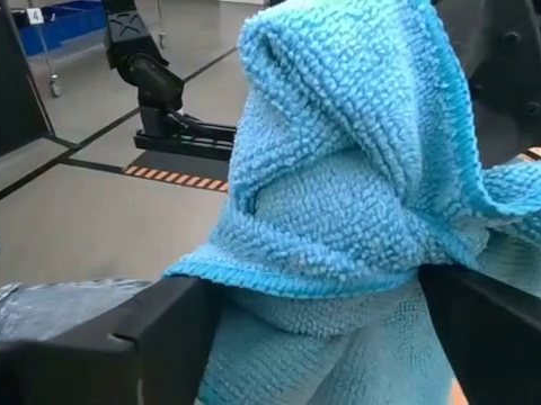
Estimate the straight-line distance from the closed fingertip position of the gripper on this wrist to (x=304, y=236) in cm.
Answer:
2.8

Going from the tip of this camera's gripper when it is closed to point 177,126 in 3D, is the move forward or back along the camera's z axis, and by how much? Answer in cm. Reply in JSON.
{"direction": "forward", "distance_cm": 41.9}

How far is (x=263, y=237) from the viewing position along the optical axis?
86 mm

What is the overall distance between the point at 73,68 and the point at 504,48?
4151 millimetres

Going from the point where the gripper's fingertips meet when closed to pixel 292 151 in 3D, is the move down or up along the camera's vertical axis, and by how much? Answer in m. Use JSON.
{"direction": "up", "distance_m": 0.031}

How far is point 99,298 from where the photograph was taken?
47.7cm

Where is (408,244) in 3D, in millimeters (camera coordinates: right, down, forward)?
(32, 10, 82)

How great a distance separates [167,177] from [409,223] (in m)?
2.044

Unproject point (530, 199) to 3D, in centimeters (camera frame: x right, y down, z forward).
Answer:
(5.8, -0.1, 7.8)

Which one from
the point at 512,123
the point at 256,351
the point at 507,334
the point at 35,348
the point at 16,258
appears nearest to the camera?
the point at 35,348

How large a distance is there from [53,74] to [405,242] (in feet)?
12.220

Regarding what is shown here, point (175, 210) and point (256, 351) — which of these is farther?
point (175, 210)

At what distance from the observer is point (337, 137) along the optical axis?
82 millimetres

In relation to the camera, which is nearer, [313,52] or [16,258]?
[313,52]

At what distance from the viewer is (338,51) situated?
0.078 metres

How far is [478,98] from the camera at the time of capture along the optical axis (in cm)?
12.4

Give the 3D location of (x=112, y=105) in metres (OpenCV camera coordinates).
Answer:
(-1.204, -0.744, 2.860)

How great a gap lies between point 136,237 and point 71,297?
1.198m

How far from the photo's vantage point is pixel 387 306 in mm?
96

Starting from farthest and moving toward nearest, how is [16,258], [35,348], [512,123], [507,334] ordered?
[16,258]
[512,123]
[507,334]
[35,348]

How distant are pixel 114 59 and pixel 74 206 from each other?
61.92 inches

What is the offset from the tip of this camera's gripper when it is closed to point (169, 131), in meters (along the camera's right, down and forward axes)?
(-0.158, -0.119, 0.414)

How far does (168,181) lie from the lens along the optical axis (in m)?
2.008

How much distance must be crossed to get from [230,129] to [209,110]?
7.582 feet

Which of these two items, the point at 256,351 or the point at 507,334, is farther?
the point at 256,351

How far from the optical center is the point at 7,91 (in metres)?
2.271

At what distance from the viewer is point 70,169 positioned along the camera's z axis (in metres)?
2.120
